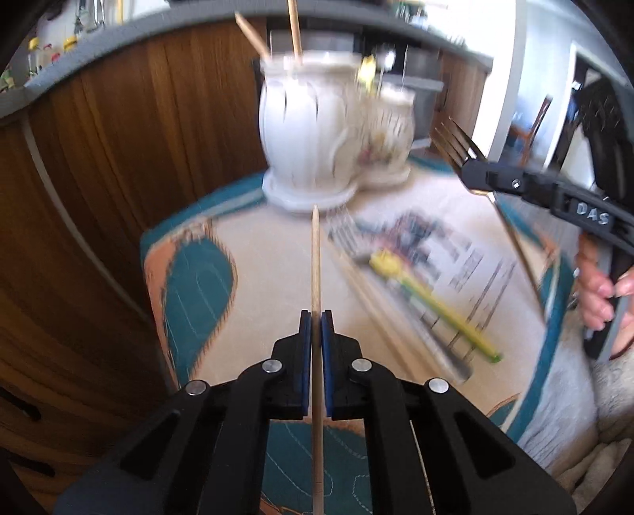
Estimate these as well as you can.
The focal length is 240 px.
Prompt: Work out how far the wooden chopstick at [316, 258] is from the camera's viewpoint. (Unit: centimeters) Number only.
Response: 15.5

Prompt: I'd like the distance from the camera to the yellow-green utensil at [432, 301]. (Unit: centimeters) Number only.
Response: 17.6

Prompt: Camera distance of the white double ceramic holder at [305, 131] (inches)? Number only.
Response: 6.6

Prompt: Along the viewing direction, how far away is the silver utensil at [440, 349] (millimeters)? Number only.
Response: 153

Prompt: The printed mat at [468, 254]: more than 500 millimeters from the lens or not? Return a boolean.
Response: false

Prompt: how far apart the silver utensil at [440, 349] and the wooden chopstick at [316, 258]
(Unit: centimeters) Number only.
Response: 11.2

